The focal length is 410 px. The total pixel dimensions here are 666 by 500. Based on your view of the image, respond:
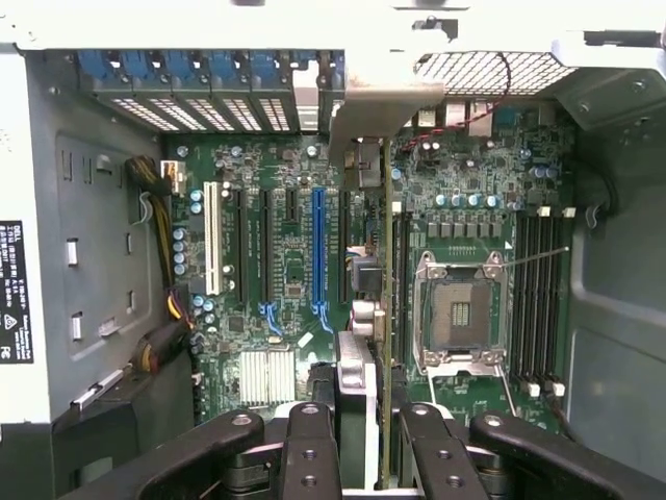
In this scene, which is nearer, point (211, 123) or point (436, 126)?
point (211, 123)

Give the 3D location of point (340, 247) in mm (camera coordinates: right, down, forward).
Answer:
(7, -6, 324)

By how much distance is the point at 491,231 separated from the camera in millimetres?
327

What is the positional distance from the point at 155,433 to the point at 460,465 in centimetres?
22.3

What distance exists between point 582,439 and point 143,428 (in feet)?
1.06

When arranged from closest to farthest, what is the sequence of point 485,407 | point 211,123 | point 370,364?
point 370,364, point 211,123, point 485,407

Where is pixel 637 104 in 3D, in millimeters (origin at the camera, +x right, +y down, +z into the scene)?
(169, -83, 225)

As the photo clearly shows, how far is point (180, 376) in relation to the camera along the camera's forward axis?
0.29m

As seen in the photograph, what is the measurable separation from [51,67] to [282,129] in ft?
0.49

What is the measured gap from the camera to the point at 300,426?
98 mm

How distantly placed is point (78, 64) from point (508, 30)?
204mm

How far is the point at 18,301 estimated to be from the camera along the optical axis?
0.18m

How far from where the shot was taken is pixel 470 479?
0.07 meters

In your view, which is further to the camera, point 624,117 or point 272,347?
point 272,347

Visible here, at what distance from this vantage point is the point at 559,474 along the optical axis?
0.275 feet

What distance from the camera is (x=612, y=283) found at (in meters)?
0.29

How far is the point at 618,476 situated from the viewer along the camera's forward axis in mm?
78
